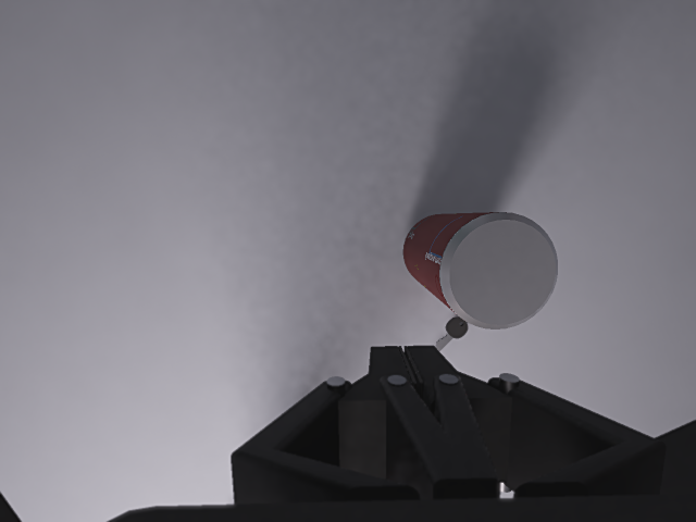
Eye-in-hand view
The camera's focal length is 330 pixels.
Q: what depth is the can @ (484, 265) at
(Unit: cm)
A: 17.9 centimeters
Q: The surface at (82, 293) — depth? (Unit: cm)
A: 30.1 centimeters
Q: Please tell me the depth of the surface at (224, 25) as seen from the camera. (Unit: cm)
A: 27.3 centimeters
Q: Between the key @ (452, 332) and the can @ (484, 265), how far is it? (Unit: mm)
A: 146 millimeters
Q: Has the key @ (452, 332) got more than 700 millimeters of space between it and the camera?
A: nope
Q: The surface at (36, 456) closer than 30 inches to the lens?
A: yep
